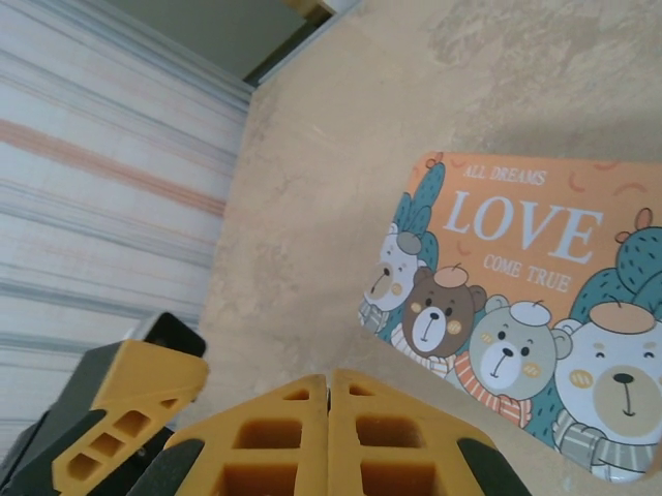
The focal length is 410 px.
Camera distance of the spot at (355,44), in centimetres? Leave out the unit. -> 54
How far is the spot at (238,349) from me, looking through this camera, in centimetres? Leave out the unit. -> 55
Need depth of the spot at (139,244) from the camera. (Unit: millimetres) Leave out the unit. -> 701
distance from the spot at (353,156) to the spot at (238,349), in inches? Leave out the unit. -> 12
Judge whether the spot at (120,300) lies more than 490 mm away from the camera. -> yes
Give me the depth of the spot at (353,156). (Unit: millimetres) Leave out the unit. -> 469
